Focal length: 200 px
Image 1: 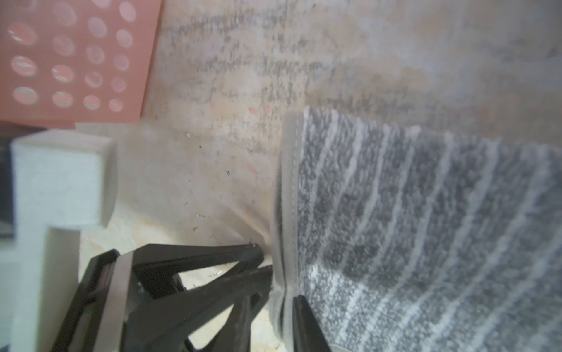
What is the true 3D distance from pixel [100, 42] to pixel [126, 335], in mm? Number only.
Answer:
144
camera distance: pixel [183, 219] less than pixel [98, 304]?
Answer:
no
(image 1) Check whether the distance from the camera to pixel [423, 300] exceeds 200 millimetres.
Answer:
no
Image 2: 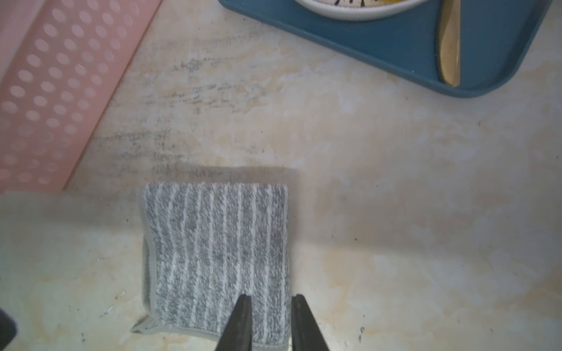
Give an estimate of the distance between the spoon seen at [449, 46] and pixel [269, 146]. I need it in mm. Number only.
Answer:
177
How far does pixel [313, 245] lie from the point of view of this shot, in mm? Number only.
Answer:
177
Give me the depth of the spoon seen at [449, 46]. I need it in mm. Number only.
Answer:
171
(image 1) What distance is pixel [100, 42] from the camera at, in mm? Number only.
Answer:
115
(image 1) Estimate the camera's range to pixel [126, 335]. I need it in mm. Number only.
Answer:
77
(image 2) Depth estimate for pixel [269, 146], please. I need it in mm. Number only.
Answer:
196
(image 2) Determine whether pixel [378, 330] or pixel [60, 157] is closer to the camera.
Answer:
pixel [378, 330]
